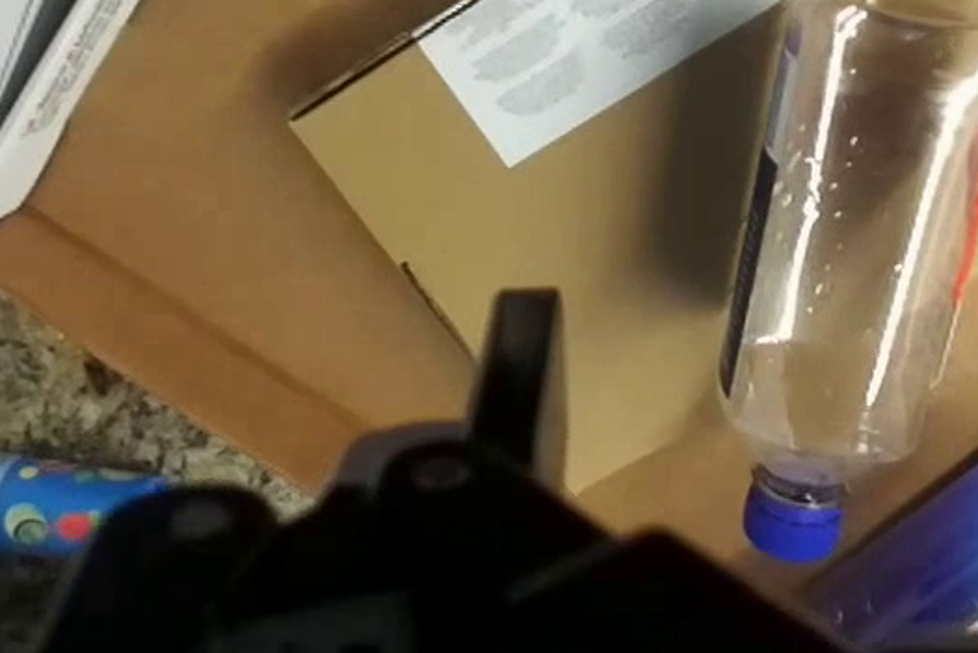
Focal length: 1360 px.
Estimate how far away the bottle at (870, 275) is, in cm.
37.5
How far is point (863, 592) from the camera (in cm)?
48.7
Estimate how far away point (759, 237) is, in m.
0.383
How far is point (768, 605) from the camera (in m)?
0.091
